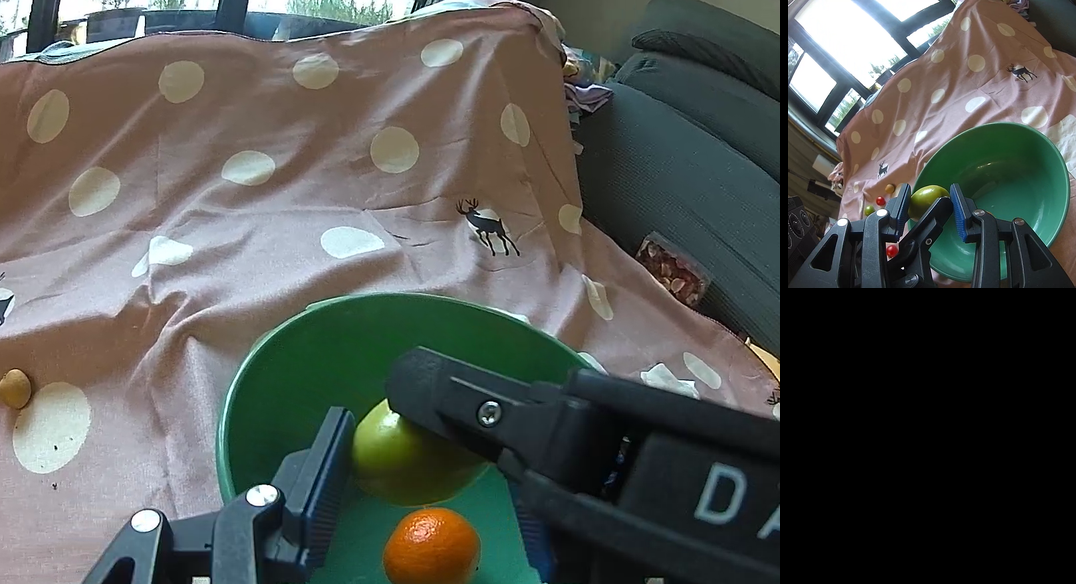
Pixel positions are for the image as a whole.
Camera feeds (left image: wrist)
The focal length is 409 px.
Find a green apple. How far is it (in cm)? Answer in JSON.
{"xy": [406, 460], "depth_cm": 10.0}
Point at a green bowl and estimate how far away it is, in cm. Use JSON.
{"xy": [272, 386], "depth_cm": 18.4}
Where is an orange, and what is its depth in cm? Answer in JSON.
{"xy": [431, 552], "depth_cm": 15.0}
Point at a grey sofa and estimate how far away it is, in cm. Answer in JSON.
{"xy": [732, 201], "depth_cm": 54.1}
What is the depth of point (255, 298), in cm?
27.8
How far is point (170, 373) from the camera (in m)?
0.207
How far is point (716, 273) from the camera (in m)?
0.522
